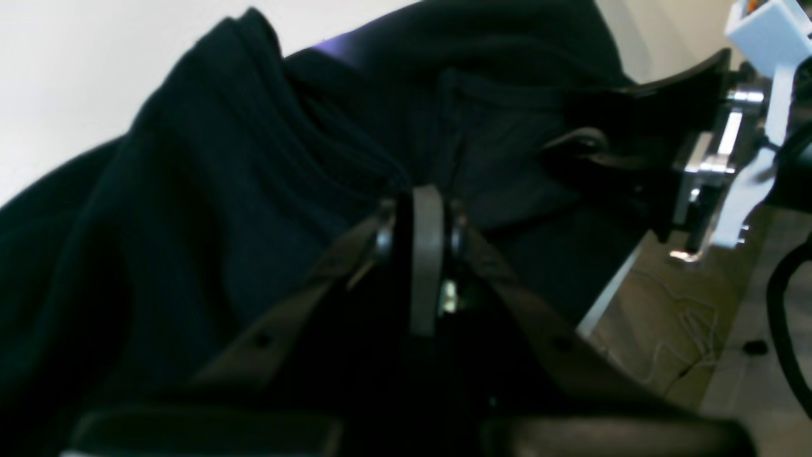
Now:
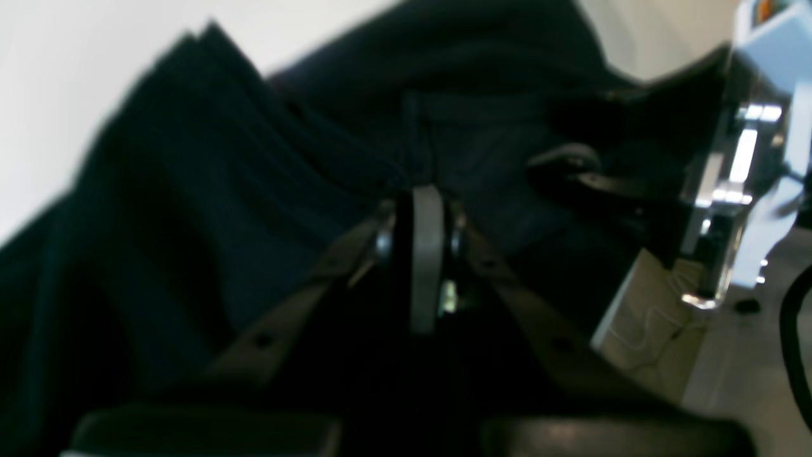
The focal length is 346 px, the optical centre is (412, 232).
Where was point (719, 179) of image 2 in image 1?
[708, 152]
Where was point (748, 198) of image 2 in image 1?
[732, 170]
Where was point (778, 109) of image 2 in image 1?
[760, 94]
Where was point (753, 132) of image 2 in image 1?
[739, 114]
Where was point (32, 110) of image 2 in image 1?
[145, 50]
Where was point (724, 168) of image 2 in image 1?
[713, 144]
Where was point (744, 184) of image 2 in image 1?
[729, 156]
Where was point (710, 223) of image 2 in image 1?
[698, 192]
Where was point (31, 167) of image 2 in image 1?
[140, 94]
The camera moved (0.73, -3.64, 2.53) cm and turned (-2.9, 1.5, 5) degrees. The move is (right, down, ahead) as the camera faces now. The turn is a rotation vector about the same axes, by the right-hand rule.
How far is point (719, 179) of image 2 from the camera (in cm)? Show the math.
Match in image 1: (708, 152)
Lens distortion: small
With the camera's turn undone = (708, 152) rotated by (2.9, -1.5, -5) degrees = (688, 110)
Disparity in y = 110 - 179 = -69 px
Pixels from centre = 110 - 232 = -122 px
Depth = (focal length · move down - pixels from centre · move ahead) / disparity = (346 · (-3.64) - (-122) · 2.53) / (-69) = (-1259.44 - (-308.66)) / (-69) = -950.78 / (-69) = 13.8 cm
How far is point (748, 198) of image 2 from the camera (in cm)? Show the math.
Match in image 1: (732, 170)
Lens distortion: small
With the camera's turn undone = (732, 170) rotated by (2.9, -1.5, -5) degrees = (712, 126)
Disparity in y = 126 - 198 = -72 px
Pixels from centre = 126 - 232 = -106 px
Depth = (focal length · move down - pixels from centre · move ahead) / disparity = (346 · (-3.64) - (-106) · 2.53) / (-72) = (-1259.44 - (-268.18)) / (-72) = -991.26 / (-72) = 13.8 cm
